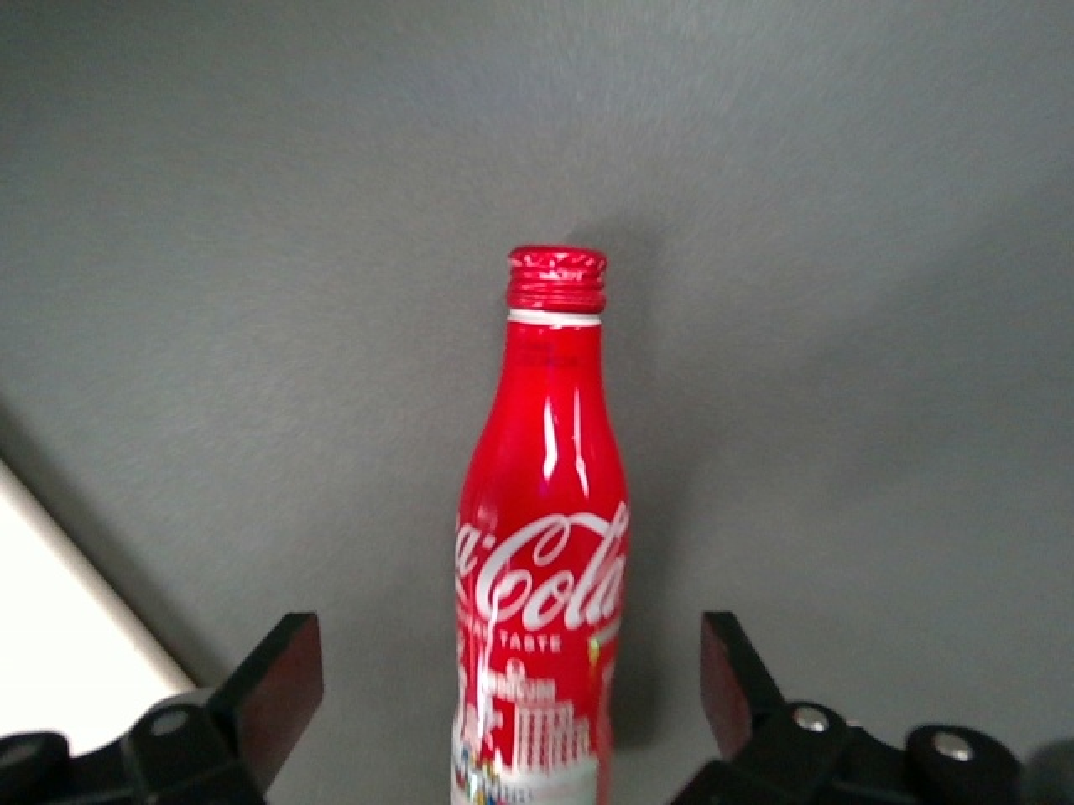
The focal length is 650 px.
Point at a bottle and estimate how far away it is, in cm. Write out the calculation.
Position in the image: (542, 524)
Edge pixels: (457, 524), (627, 527)
Size in the image = √((627 - 457)² + (527 - 524)²) = 170 px
Actual size ≈ 4.3 cm
Depth = focal length · actual size / size in the image = 650 · 4.3 / 170 = 16.4 cm
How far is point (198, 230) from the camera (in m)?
0.207
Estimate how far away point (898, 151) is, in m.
0.190
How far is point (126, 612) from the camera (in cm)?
22.9
